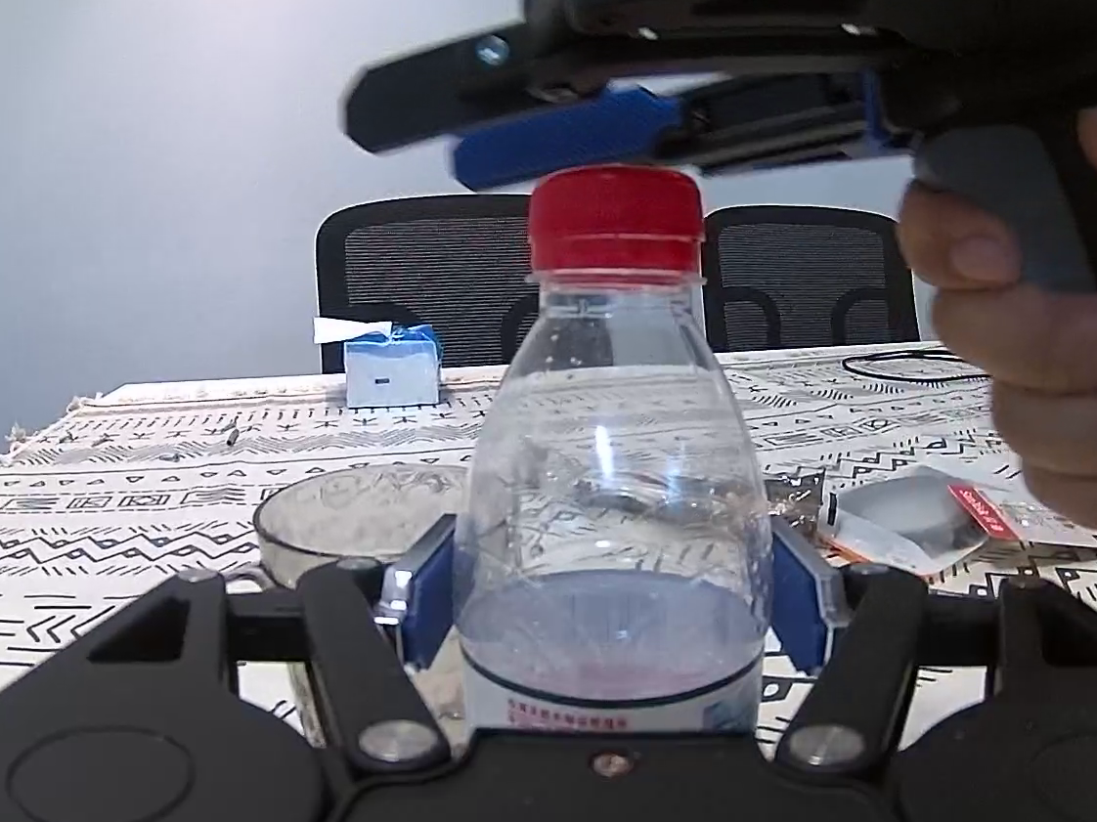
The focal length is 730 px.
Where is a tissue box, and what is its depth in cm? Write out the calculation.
Location: (393, 368)
Edge pixels: (345, 368), (440, 365)
Span in the image = √((440 - 345)² + (368 - 365)²) = 95 px
Actual span ≈ 9.6 cm
Depth = focal length · actual span / span in the image = 730 · 9.6 / 95 = 73.8 cm
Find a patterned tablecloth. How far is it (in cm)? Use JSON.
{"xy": [65, 486], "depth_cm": 43.8}
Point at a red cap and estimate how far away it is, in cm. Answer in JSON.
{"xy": [615, 222], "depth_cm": 13.3}
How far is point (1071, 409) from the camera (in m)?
0.115
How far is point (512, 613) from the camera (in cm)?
12.1
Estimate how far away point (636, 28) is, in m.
0.098
